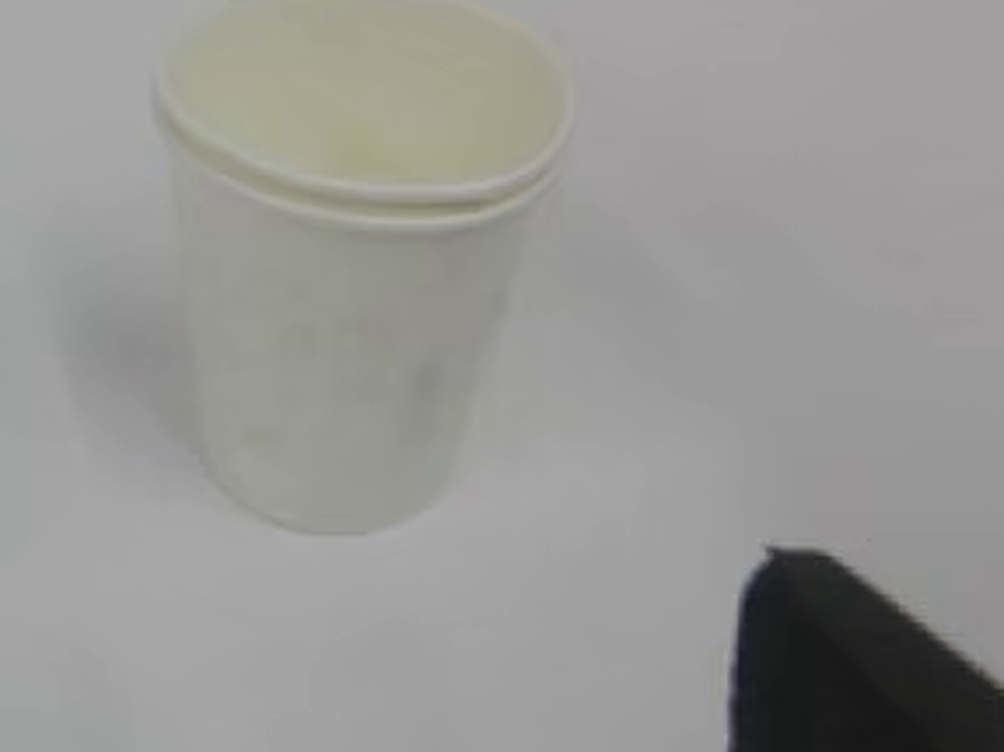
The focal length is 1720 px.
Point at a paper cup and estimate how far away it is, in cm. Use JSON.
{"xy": [369, 131], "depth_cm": 33.9}
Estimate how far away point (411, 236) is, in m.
0.280
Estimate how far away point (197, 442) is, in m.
0.352
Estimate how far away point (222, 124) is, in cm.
31.7
